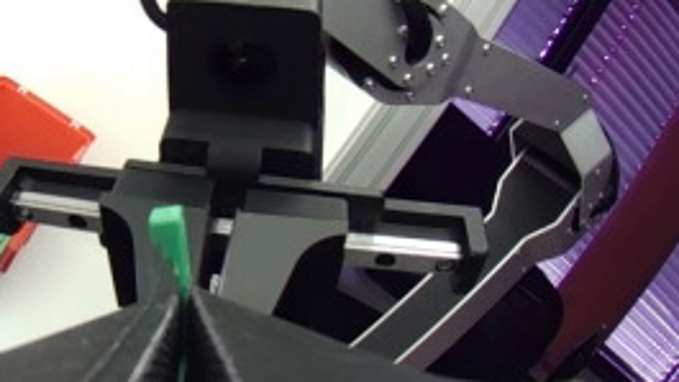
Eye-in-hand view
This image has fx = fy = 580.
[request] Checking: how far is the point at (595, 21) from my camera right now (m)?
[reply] 2.414 m
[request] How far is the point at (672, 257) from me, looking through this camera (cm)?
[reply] 276.8 cm
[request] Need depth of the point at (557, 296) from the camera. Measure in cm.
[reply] 152.1 cm
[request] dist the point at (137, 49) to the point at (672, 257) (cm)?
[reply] 298.2 cm
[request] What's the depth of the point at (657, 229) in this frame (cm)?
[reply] 226.1 cm
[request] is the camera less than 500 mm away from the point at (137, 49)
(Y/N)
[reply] N
